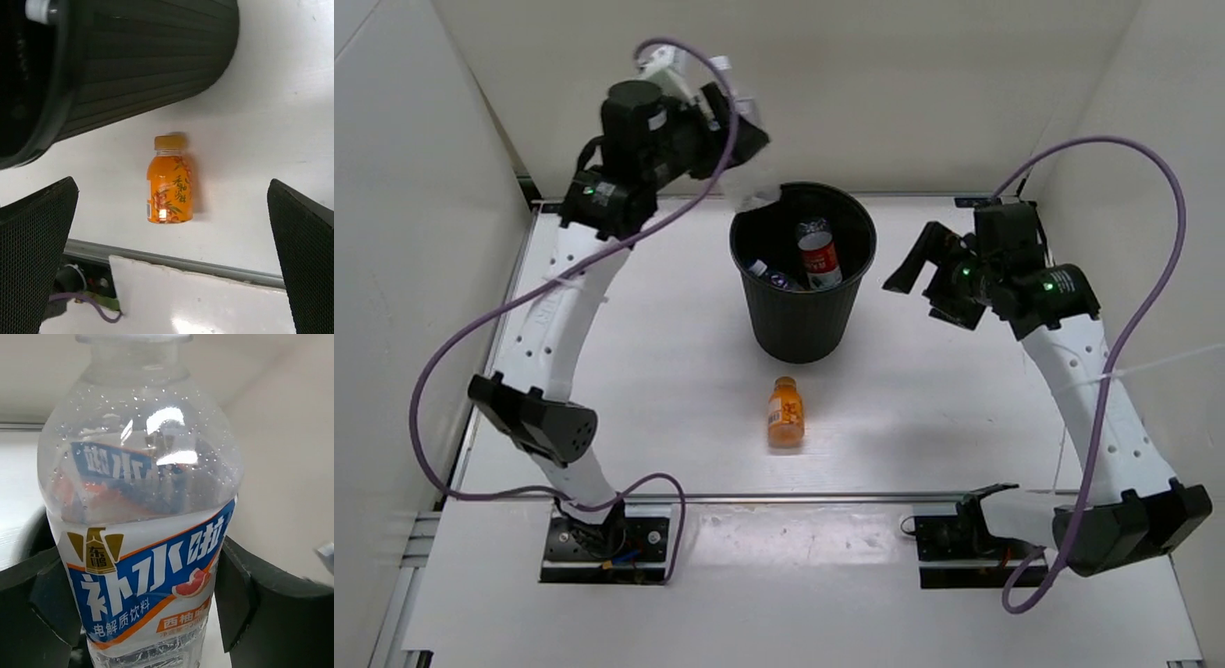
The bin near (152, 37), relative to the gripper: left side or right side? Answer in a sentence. In the photo, the bin near (152, 37) is found to the left of the gripper.
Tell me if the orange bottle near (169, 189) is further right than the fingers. No.
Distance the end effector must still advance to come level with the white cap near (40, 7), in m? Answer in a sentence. Along the tool axis, the white cap near (40, 7) sits beyond the tool tip by 0.253 meters.
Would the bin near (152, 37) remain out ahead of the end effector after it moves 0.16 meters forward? No.
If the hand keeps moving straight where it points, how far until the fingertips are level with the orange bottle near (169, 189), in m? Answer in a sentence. Projected onto the approach axis, the distance from the fingertips to the orange bottle near (169, 189) comes to 0.142 meters.
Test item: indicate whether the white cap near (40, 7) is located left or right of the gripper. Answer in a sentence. The white cap near (40, 7) is positioned to the gripper's left.
